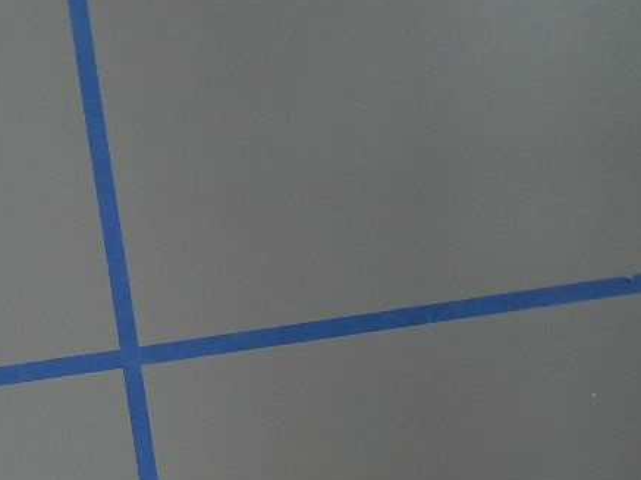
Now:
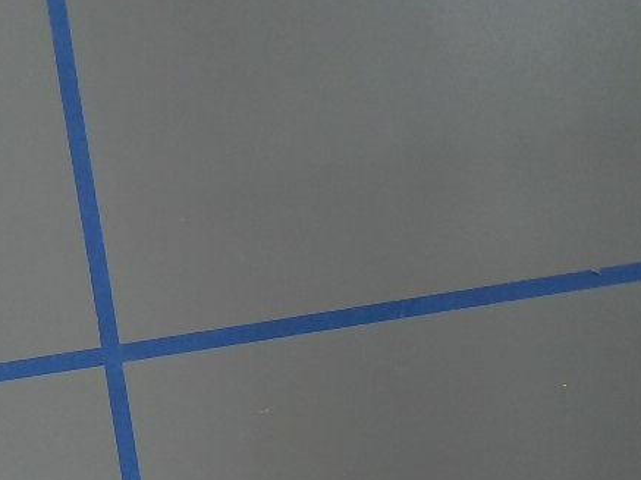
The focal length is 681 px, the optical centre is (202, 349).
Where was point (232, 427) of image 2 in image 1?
[252, 433]
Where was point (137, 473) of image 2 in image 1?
[155, 478]
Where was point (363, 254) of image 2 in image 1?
[389, 257]
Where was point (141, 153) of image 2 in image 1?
[163, 150]
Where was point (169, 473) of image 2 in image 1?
[187, 478]
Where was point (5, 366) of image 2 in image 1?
[21, 367]
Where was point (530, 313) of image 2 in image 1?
[559, 320]
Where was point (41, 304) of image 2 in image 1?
[59, 305]
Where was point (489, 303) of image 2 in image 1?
[518, 309]
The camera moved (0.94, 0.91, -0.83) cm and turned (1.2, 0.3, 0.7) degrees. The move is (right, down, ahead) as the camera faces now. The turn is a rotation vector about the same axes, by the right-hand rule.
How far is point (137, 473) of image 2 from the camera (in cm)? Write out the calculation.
Match in image 1: (155, 478)
Lens distortion: small
Without the rotation = (155, 478) rotated by (-1.2, -0.3, -0.7) degrees = (153, 493)
Parallax in y = 493 - 473 = 20 px
Pixels from centre = 493 - 349 = 144 px
Depth = (focal length * move down - pixels from centre * move ahead) / parallax = (681 * 0.91 - 144 * (-0.83)) / 20 = (619.71 - (-119.52)) / 20 = 739.23 / 20 = 37.0 cm
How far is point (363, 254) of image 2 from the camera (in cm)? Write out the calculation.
Match in image 1: (389, 257)
Lens distortion: small
Without the rotation = (389, 257) rotated by (-1.2, -0.3, -0.7) degrees = (384, 269)
Parallax in x = 384 - 363 = 21 px
Pixels from centre = 384 - 202 = 182 px
Depth = (focal length * move right - pixels from centre * move ahead) / parallax = (681 * 0.94 - 182 * (-0.83)) / 21 = (640.14 - (-151.06)) / 21 = 791.2 / 21 = 37.7 cm
